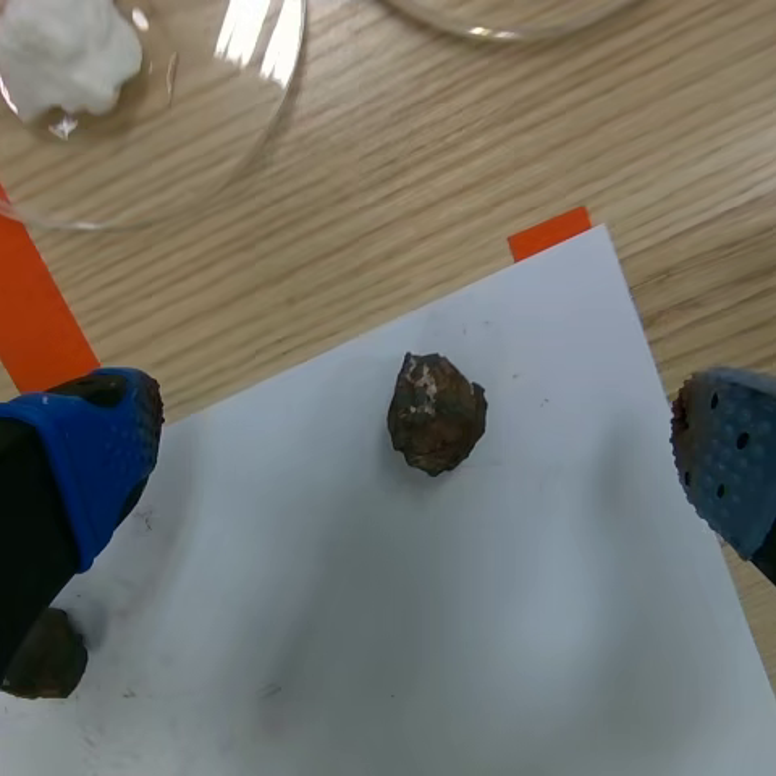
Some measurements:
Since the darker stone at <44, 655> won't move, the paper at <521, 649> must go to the left in the image to meet it.
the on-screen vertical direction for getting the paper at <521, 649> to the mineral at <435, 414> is up
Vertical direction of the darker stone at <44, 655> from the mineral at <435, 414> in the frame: down
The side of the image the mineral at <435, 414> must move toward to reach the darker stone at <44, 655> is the left.
